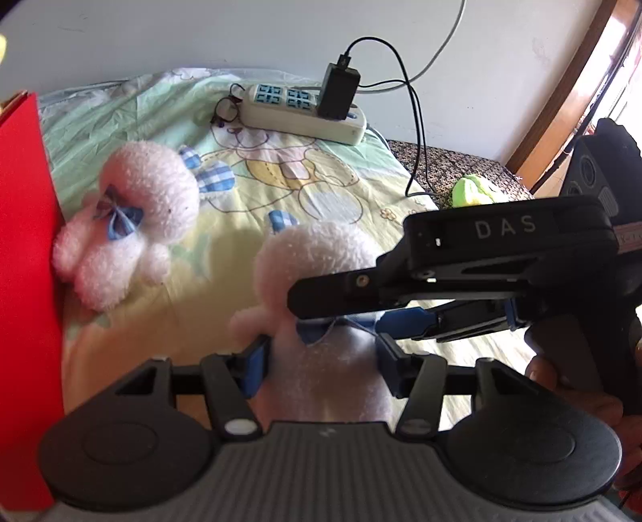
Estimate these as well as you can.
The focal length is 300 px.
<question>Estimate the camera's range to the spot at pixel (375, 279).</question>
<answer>Around 11.5 cm</answer>
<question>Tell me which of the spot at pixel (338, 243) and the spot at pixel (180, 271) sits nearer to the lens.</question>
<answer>The spot at pixel (338, 243)</answer>
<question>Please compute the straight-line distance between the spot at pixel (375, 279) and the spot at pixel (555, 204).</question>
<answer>Around 7.2 cm</answer>
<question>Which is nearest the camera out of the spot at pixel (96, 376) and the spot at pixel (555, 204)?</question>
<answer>The spot at pixel (555, 204)</answer>
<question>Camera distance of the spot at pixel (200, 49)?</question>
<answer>Around 39.3 cm</answer>
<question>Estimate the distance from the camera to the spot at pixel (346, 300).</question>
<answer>Around 12.0 cm</answer>
